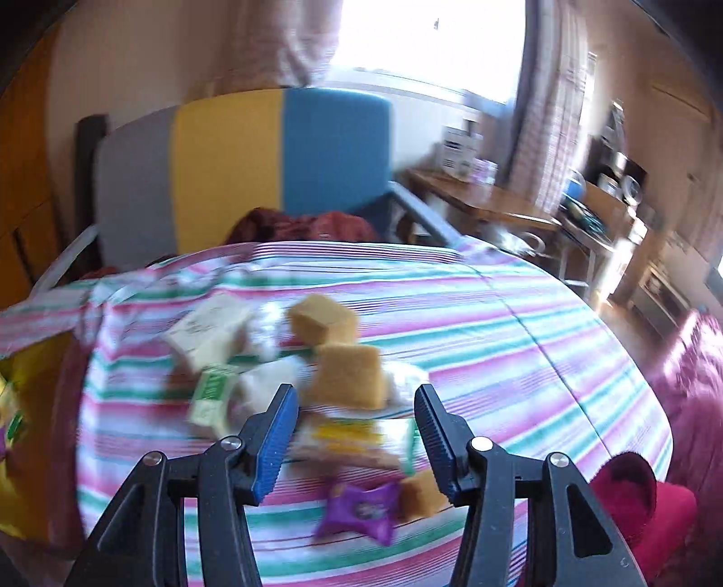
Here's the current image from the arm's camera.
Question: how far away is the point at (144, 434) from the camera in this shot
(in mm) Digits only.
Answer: 202

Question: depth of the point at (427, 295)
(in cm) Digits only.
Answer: 42.5

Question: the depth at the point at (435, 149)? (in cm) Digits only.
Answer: 112.7

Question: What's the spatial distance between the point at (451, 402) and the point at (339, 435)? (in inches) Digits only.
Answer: 5.4

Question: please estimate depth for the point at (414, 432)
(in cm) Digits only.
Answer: 22.1

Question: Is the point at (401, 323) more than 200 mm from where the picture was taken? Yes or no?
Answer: Yes.

